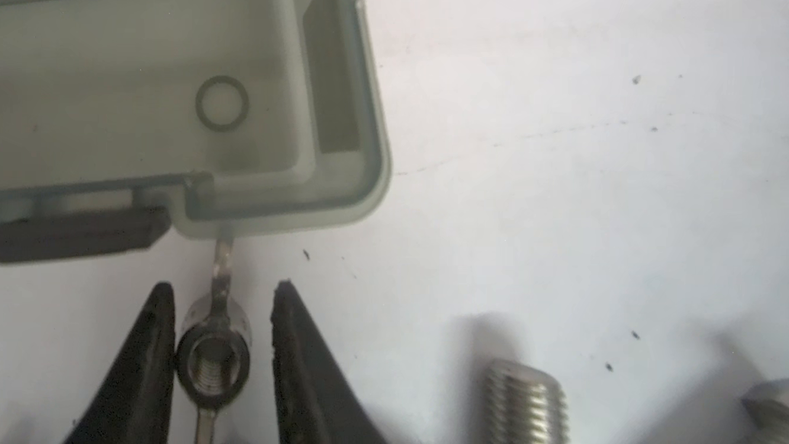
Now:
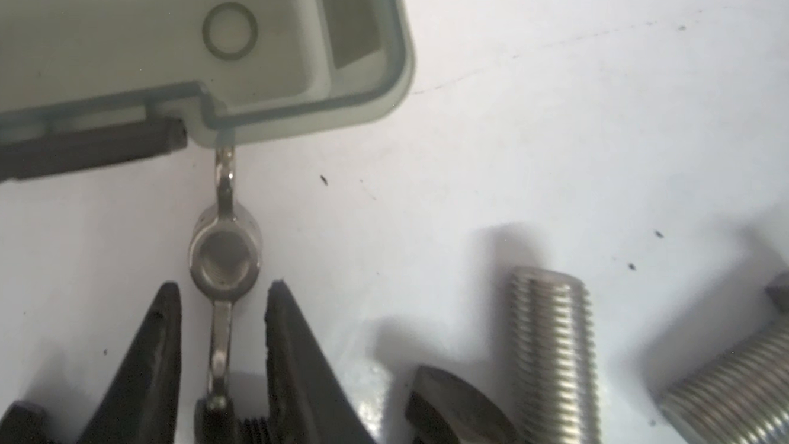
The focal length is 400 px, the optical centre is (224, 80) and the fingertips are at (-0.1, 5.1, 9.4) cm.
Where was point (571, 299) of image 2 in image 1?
[547, 400]
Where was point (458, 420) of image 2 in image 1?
out of view
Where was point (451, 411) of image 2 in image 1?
out of view
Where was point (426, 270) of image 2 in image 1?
[404, 356]
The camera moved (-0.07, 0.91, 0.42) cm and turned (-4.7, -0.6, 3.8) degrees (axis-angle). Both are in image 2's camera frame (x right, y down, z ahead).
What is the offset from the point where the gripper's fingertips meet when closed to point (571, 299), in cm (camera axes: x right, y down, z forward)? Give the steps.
In image 1: (547, 400)
Lens distortion: small, but non-square pixels can throw off triangulation
Depth by eye ≈ 9.0 cm
Right of the camera ≈ 7.8 cm
Down from the camera ≈ 4.6 cm
Offset = (right, down, depth) − fingertips = (7.8, 4.6, 9.0) − (-0.1, 5.1, 9.4) = (7.9, -0.5, -0.4) cm
Between the fingers? no
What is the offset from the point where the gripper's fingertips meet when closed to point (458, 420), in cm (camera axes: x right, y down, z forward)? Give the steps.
In image 1: out of view, so can't triangulate
Depth by eye ≈ 8.4 cm
Right of the camera ≈ 4.9 cm
Down from the camera ≈ 6.7 cm
Offset = (right, down, depth) − fingertips = (4.9, 6.7, 8.4) − (-0.1, 5.1, 9.4) = (5.0, 1.6, -1.0) cm
Between the fingers? maybe
